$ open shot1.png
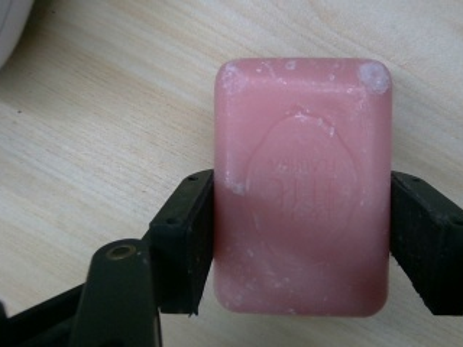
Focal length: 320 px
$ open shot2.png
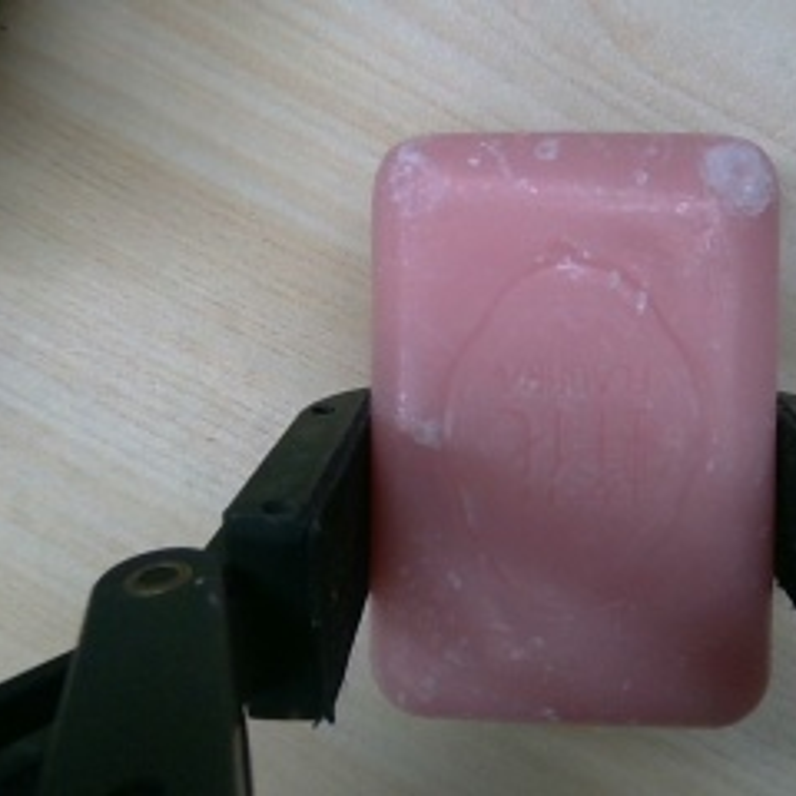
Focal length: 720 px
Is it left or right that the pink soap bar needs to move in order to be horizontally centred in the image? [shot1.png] Left.
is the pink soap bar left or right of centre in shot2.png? Right.
